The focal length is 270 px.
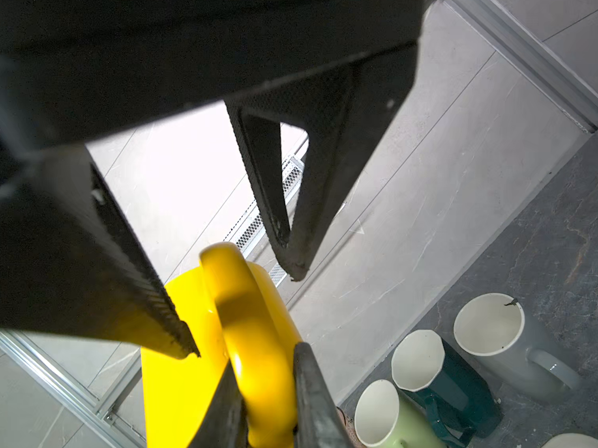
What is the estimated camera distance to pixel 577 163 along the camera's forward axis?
524 millimetres

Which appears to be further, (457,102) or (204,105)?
(457,102)

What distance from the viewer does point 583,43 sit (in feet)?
1.554

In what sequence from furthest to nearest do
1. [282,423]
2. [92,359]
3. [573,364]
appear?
[92,359], [573,364], [282,423]

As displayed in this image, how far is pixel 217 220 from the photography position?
24.04 inches

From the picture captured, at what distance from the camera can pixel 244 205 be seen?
0.607m

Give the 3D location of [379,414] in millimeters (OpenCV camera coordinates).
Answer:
(117, 266, 421)

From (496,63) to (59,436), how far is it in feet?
4.072

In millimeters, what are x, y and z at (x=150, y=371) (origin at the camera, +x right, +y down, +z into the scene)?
(-66, 61, 112)

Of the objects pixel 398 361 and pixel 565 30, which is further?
pixel 565 30

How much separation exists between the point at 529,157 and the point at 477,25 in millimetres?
278

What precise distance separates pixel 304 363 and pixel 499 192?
2.248 ft

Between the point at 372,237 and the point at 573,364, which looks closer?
the point at 573,364

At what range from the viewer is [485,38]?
561 millimetres

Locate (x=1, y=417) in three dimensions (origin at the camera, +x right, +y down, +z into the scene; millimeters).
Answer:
(-647, 396, 526)

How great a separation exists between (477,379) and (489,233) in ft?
1.032

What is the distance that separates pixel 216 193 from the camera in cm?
60.3

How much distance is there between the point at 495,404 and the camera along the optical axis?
383 mm

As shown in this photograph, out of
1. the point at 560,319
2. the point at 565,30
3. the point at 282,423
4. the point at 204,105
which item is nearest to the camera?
the point at 204,105

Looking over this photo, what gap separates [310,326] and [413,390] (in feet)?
1.038

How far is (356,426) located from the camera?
41.2 centimetres

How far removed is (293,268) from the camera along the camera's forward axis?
0.112m

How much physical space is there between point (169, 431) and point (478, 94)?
0.731 m
